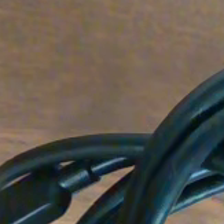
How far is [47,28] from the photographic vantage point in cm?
24.3

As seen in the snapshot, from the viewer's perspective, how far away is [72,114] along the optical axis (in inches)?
9.48

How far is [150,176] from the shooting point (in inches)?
3.49

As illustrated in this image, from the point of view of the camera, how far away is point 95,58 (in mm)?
248

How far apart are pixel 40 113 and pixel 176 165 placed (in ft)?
0.513

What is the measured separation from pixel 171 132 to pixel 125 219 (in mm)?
20

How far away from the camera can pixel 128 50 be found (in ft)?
0.833

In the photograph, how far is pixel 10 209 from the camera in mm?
124

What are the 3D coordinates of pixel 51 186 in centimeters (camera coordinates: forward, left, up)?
(12.0, 1.6, -2.0)

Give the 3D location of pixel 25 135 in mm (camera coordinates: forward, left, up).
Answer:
(233, 45, -12)

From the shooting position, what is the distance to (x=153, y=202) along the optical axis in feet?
0.285

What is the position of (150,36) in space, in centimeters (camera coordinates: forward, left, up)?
(25.9, -2.2, 4.4)

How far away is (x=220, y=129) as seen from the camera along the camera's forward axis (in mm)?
93

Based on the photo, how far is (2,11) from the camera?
0.238m
